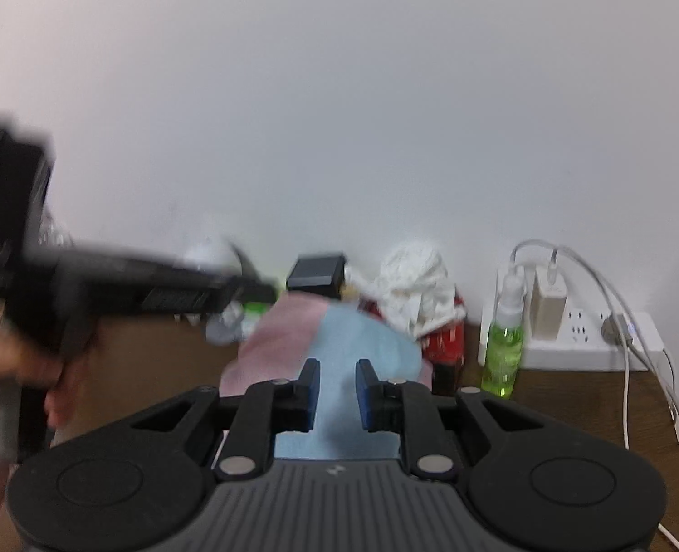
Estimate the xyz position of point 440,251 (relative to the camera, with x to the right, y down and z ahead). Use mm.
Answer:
(101, -25, 326)

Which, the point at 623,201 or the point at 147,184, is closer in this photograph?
the point at 623,201

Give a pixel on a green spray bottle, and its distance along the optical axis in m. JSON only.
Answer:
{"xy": [504, 345], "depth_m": 0.242}

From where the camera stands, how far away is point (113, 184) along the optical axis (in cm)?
46.2

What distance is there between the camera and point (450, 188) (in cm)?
29.1

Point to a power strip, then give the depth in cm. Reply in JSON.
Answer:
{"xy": [583, 341], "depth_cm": 26.1}

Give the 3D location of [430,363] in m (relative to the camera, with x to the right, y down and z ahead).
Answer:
(0.082, 0.078, 0.288)

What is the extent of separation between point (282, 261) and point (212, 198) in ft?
0.406

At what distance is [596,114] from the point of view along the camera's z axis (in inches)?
7.86

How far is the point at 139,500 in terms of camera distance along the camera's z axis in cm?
3.8

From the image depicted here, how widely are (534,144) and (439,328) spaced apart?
7.65 inches

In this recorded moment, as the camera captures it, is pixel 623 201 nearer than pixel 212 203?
Yes

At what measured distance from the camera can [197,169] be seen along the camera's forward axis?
386 mm

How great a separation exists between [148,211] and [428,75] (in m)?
0.437

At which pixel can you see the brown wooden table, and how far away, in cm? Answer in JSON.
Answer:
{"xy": [588, 400], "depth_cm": 23.5}

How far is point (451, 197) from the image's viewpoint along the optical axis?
0.295 meters

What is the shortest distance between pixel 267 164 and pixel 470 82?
8.78 inches

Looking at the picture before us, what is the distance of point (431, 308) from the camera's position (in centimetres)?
29.9

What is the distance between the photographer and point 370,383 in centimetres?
10.5

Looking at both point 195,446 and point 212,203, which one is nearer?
point 195,446
